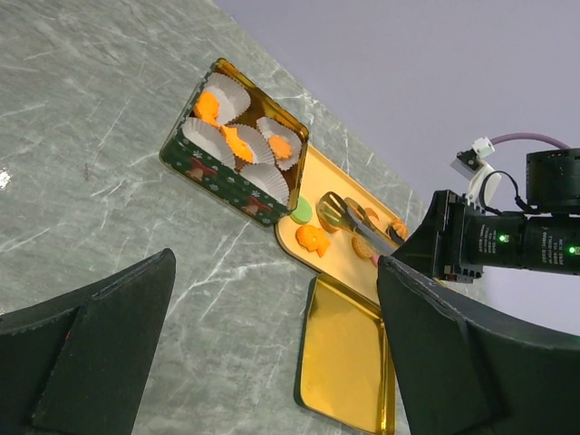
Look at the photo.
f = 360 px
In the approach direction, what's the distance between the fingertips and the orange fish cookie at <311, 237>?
around 0.222 meters
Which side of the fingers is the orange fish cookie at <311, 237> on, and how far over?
0.035 meters right
